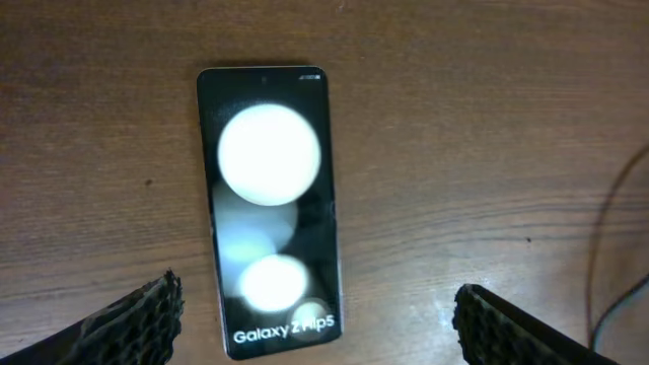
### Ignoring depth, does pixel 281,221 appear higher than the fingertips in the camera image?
yes

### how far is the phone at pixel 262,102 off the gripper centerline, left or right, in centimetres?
left by 3

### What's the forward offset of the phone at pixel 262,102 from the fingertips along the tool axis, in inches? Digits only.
4

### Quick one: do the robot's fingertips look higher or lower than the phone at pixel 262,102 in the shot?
lower

